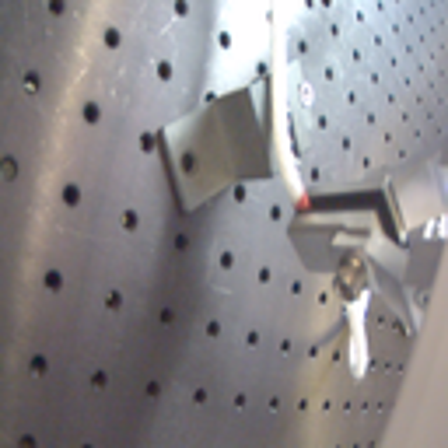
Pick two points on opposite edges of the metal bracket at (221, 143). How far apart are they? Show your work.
True size ≈ 4.2 cm
Edge pixels: (167, 166), (267, 125)
Size in the image = sqrt((267 - 167)^2 + (166 - 125)^2) = 108 px
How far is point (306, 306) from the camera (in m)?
0.20
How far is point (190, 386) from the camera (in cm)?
16.0
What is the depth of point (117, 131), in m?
0.14
